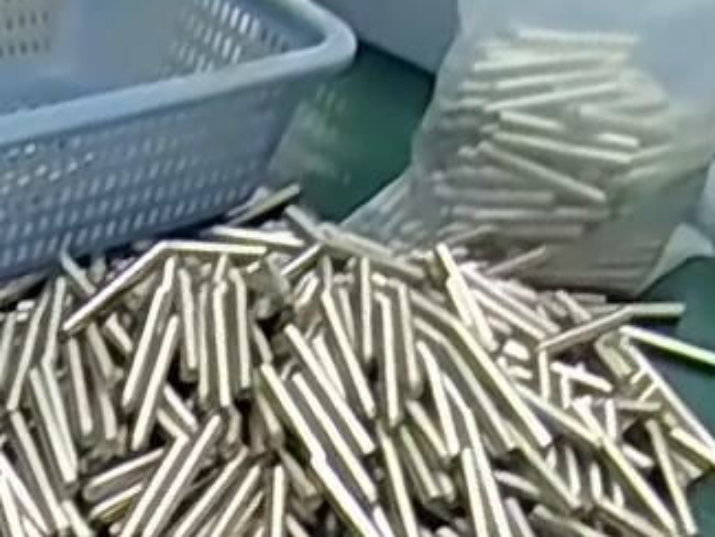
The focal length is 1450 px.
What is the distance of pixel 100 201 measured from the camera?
668mm

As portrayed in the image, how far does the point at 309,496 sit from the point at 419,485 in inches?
1.55

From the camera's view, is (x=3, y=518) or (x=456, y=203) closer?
(x=3, y=518)

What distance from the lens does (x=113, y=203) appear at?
26.36 inches

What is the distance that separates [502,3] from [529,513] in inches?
10.40

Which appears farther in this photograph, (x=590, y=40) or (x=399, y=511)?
(x=590, y=40)

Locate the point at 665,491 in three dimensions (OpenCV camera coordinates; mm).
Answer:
(113, 82, 542)

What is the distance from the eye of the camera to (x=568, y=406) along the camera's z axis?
55.2cm

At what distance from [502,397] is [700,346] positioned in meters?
0.147

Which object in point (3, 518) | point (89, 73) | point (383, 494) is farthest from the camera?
point (89, 73)

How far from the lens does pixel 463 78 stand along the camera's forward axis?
2.152ft

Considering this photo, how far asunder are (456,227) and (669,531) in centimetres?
18.5

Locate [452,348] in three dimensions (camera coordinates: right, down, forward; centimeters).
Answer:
(3.6, 3.1, 56.0)

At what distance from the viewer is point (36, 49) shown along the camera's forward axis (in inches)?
30.96

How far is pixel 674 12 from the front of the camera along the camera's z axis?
2.150 ft

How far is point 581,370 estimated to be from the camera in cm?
58.4

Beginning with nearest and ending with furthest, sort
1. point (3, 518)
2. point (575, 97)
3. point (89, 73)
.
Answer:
1. point (3, 518)
2. point (575, 97)
3. point (89, 73)

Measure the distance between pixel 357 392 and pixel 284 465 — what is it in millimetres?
40

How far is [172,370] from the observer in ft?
1.756

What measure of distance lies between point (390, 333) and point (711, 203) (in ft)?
1.032

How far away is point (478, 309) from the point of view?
1.928ft

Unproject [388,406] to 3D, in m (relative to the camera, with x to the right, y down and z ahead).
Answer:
(0.011, 0.050, 0.530)
